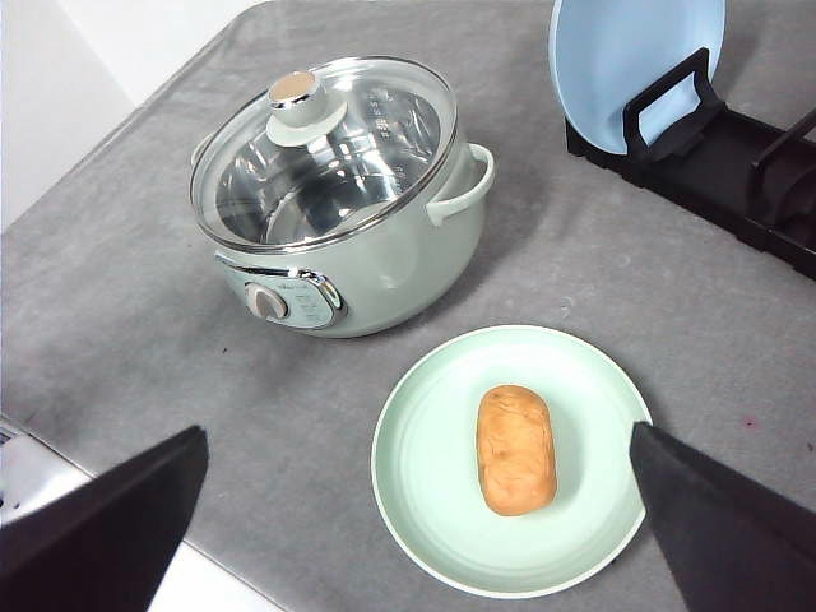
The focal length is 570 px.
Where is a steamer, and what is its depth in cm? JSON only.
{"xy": [338, 191], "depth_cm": 59.6}
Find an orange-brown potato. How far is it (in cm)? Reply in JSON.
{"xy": [517, 449], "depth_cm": 37.5}
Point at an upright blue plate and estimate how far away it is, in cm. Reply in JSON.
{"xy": [631, 65], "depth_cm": 54.2}
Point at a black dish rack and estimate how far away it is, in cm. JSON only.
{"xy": [714, 153], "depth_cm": 53.8}
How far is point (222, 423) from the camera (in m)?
0.516
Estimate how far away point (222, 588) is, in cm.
42.8
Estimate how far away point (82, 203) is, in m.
0.804
